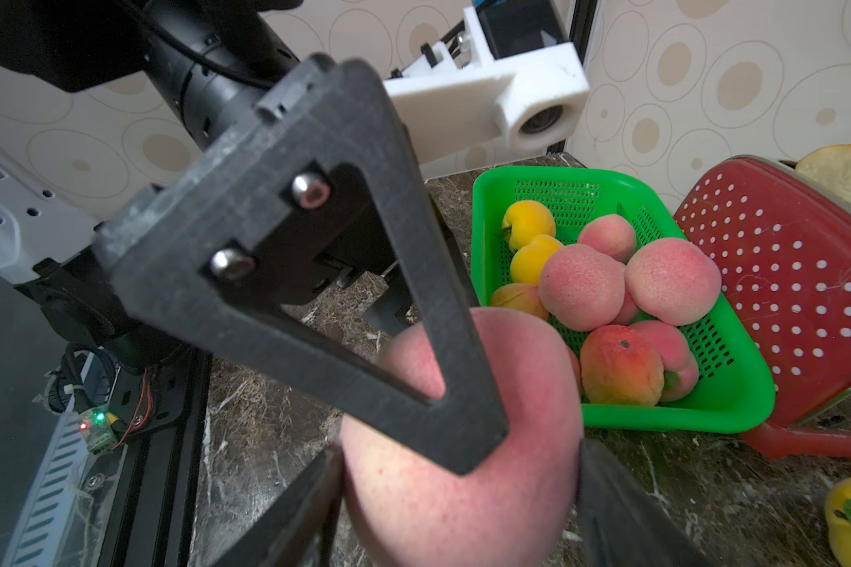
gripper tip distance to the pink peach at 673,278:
29.4 cm
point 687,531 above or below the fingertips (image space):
below
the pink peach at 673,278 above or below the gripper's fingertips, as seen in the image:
above
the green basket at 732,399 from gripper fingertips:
30.5 cm
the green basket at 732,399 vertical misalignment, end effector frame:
13.1 cm down
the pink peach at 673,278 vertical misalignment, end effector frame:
5.4 cm down
